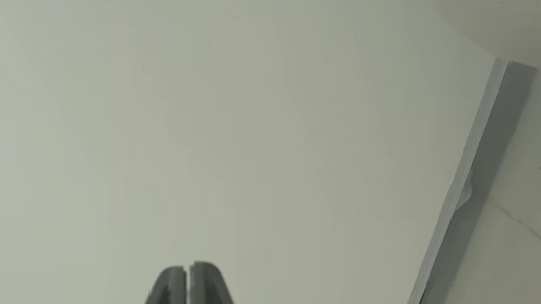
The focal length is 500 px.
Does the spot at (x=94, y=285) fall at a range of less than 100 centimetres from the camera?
yes
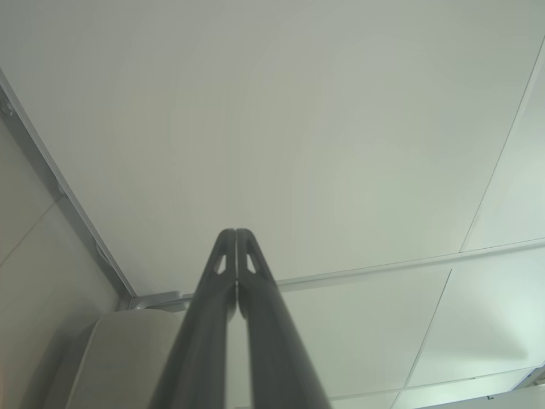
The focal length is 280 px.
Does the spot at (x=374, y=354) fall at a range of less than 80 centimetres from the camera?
no
